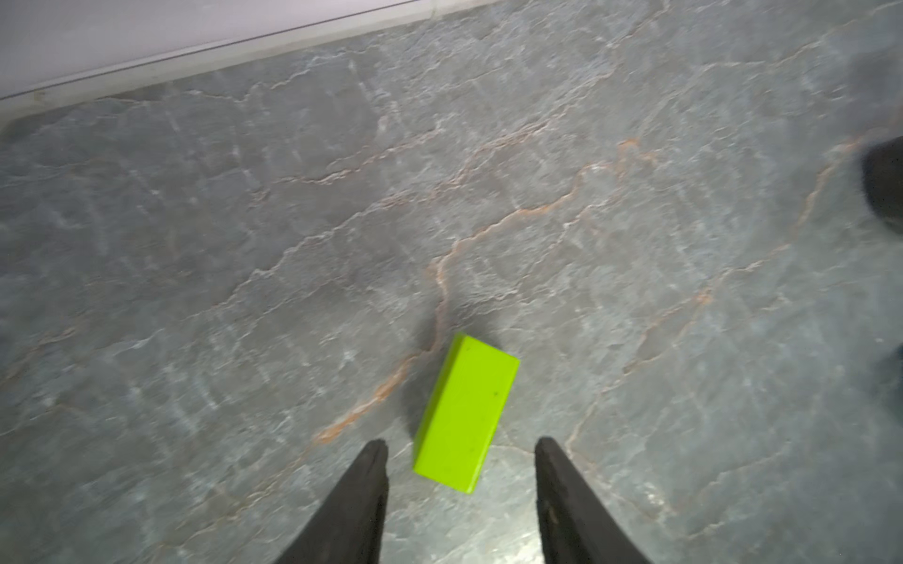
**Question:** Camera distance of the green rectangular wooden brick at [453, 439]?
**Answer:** It's 0.143m away.

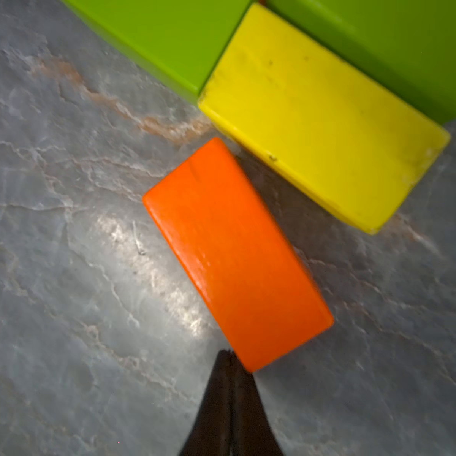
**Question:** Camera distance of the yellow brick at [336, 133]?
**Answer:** It's 0.066m away.

